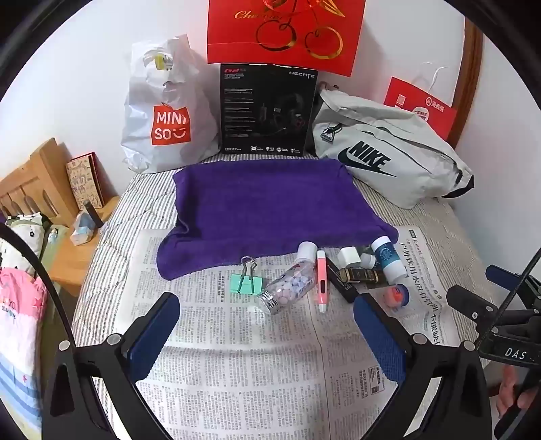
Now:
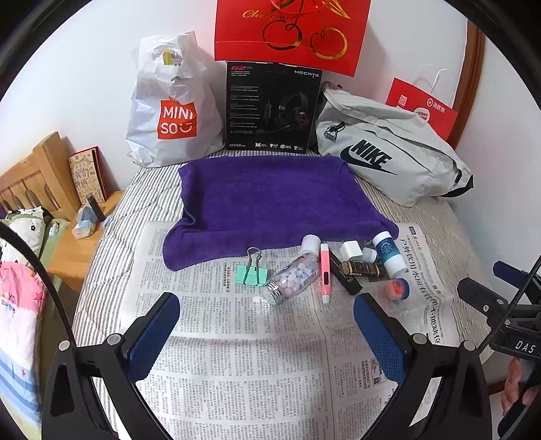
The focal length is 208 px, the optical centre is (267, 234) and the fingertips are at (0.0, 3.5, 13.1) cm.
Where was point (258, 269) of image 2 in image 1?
[252, 278]
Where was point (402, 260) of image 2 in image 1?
[401, 265]
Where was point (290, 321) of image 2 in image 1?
[285, 331]
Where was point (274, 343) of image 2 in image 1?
[269, 353]
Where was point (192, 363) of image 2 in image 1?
[186, 373]
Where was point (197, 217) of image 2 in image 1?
[192, 225]
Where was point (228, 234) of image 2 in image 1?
[223, 242]
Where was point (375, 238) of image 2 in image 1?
[373, 243]
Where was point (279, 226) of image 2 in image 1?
[274, 232]
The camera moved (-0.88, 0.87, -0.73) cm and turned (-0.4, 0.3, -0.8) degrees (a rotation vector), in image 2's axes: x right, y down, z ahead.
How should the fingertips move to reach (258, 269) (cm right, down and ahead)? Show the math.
Match in image 1: (252, 278)
Lens distortion: small
Corrected for the turn = (252, 278) rotated by (0.4, -0.3, 0.8) degrees = (250, 276)
Parallax in x = 250 − 258 = -8 px, too small to triangulate
Estimated depth ≈ 27.7 cm
Right of the camera = (x − centre x) × depth / focal length = (258 − 267) × 27.7 / 208 = -1.2 cm
Down from the camera = (y − centre y) × depth / focal length = (269 − 234) × 27.7 / 208 = 4.7 cm
From the fingertips = (right, down, depth) − fingertips = (-1.2, 4.7, 27.7) − (0.0, 3.5, 13.1) = (-1.2, 1.2, 14.6) cm
Between the fingers? no
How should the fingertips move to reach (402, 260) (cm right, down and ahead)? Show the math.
Match in image 1: (401, 265)
Lens distortion: too large to triangulate
Estimated depth ≈ 28.0 cm
Right of the camera ≈ 21.6 cm
Down from the camera ≈ 4.0 cm
From the fingertips = (right, down, depth) − fingertips = (21.6, 4.0, 28.0) − (0.0, 3.5, 13.1) = (21.6, 0.5, 14.9) cm
Between the fingers? no
